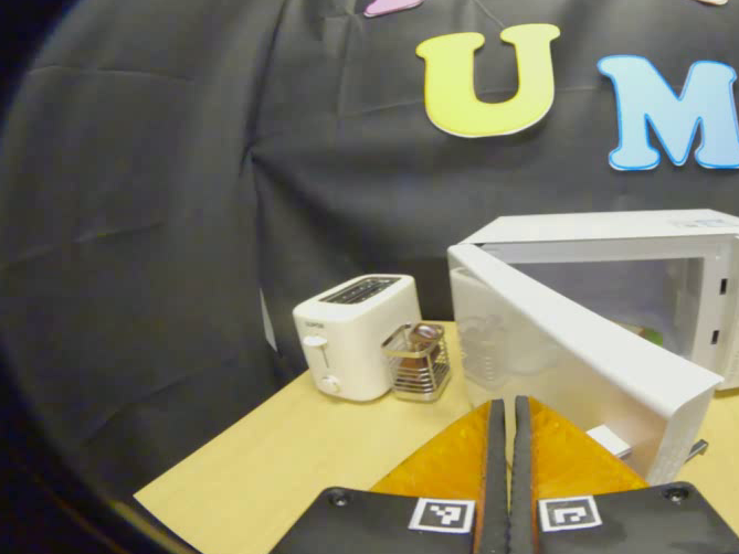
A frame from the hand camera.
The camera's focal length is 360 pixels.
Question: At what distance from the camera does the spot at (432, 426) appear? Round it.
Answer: Approximately 0.46 m

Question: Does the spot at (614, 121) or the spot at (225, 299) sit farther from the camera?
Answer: The spot at (225, 299)

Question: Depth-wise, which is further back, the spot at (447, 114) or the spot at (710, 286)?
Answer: The spot at (447, 114)

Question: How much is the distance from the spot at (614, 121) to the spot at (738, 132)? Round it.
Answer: Approximately 0.33 m

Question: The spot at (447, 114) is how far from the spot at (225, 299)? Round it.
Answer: Approximately 0.76 m

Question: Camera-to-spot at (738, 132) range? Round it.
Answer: Approximately 0.39 m

